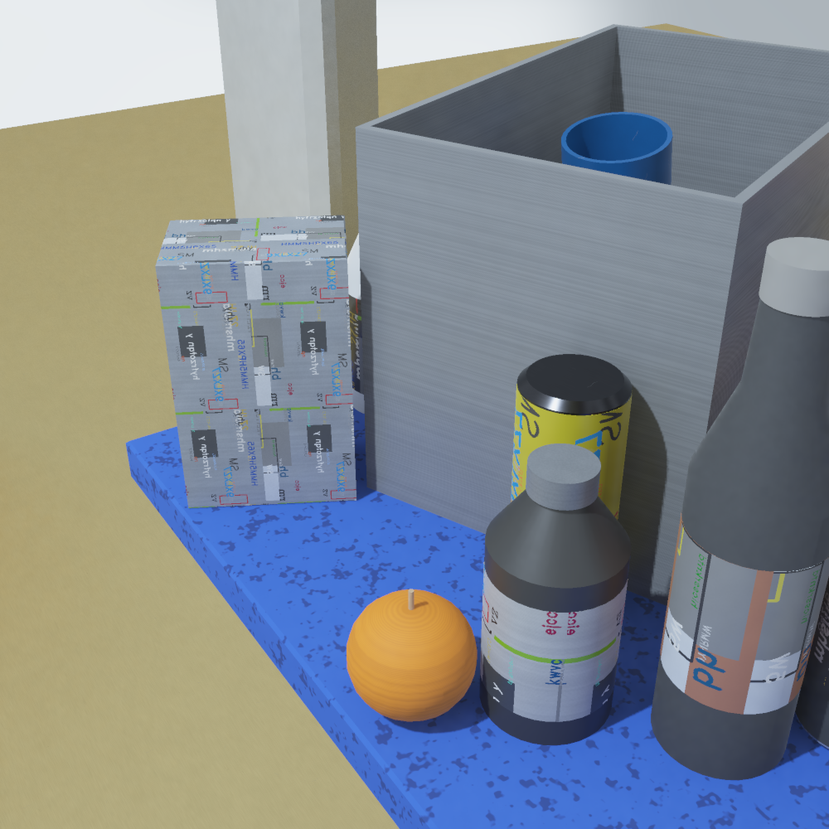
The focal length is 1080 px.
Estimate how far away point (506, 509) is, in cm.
46.3
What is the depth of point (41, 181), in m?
3.996
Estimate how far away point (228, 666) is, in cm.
184.7
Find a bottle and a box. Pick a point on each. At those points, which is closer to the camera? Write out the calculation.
Bottle: pixel (753, 538), depth ≈ 40.3 cm
Box: pixel (260, 358), depth ≈ 59.1 cm
Compare the depths: 40.3 < 59.1
Answer: bottle
